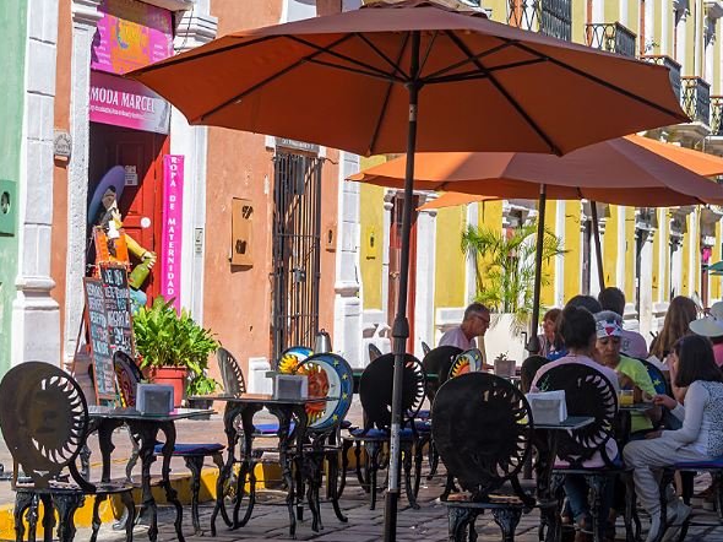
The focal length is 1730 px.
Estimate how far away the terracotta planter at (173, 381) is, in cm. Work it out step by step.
Endpoints: (174, 366), (175, 408)
True span ≈ 33.4 cm
Apparent span = √((175 − 174)² + (408 − 366)²) = 42 px
Distance from the camera = focal length × true span ÷ apparent span = 1730 × 33.4 ÷ 42 = 1375.8 cm
